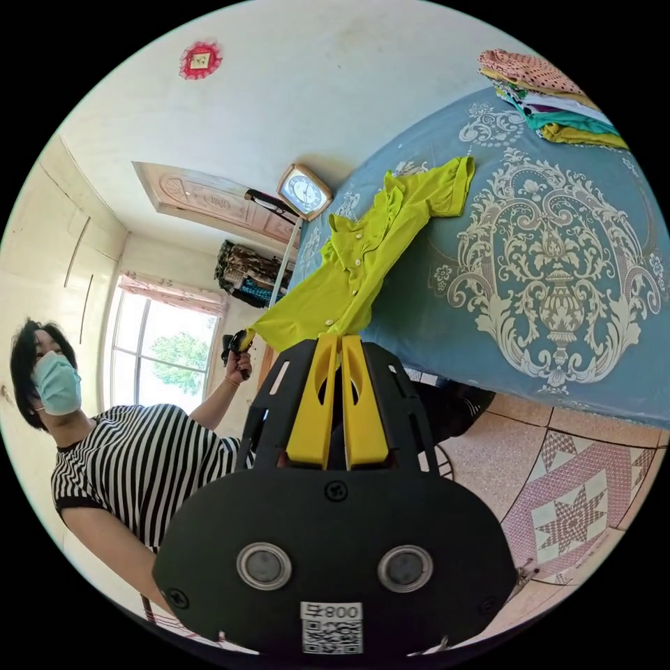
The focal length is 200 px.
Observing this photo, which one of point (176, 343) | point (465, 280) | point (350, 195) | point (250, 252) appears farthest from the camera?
point (176, 343)

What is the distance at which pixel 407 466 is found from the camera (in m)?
0.054

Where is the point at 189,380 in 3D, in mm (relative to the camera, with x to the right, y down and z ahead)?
(-2394, 644, 2659)

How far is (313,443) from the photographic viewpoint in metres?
0.062

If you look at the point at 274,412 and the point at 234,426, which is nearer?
the point at 274,412

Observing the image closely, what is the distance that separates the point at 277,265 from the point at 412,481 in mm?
2395

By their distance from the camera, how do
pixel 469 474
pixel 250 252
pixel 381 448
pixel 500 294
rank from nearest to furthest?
pixel 381 448
pixel 500 294
pixel 469 474
pixel 250 252

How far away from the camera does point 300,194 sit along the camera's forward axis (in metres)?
1.013

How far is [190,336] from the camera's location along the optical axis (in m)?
2.596

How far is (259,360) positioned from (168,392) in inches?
68.54

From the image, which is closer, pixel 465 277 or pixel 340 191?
pixel 465 277

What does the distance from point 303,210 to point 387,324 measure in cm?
113.6

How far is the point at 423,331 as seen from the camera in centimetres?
34.2

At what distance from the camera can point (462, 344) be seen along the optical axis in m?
0.271

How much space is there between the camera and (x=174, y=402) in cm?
253.1

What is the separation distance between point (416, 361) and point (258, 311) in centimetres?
286.1

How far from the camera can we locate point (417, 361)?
1.196 feet

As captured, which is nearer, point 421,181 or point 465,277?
point 465,277

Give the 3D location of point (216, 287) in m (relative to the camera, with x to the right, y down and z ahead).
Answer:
(-1.754, -0.793, 2.530)

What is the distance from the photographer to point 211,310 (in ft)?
8.114

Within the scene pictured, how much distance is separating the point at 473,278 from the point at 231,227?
228.3cm

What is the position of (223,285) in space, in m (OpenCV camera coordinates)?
(-1.336, -0.659, 2.075)

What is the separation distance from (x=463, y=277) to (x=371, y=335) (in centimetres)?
24.2
